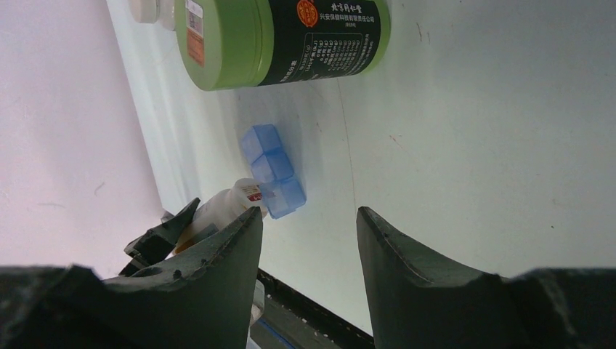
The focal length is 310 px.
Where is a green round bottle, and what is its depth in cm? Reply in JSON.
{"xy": [255, 43], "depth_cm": 12.9}
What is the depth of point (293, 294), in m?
0.371
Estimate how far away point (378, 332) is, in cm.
10.2
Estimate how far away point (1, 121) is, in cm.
62.4
